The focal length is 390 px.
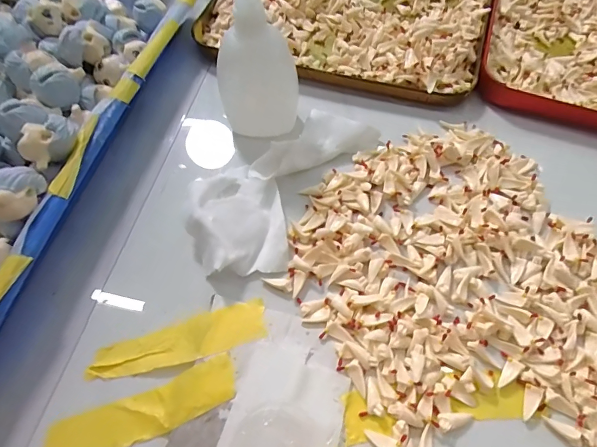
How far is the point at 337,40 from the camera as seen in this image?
0.933ft

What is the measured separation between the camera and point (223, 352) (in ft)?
0.594

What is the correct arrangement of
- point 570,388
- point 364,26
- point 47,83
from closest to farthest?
1. point 570,388
2. point 47,83
3. point 364,26

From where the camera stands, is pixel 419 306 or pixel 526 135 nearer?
pixel 419 306

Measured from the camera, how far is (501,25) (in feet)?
0.933

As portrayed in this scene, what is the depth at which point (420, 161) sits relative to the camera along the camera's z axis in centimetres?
22.8

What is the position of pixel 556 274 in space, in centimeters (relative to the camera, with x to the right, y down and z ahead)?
(12.8, 2.5, 19.4)

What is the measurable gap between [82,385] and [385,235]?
0.163m

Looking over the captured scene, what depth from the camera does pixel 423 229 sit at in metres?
0.210

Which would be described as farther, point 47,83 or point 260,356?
point 47,83

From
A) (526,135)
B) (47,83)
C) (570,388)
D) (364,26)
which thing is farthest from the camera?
(364,26)

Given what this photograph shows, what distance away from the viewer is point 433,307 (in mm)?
190

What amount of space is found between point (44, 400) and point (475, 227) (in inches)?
8.80

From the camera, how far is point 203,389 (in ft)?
0.564

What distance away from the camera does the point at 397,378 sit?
0.173 meters

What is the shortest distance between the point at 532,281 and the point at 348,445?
11.9 centimetres

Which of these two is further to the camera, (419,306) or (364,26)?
(364,26)

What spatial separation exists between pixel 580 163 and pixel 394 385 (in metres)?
0.192

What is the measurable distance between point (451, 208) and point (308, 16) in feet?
0.612

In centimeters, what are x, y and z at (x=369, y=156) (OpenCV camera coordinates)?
(4.3, -4.0, 23.6)

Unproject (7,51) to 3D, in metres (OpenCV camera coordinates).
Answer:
(-0.167, -0.099, 0.226)

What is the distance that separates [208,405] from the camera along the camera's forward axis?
0.169 meters

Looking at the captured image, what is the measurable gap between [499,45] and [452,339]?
212mm
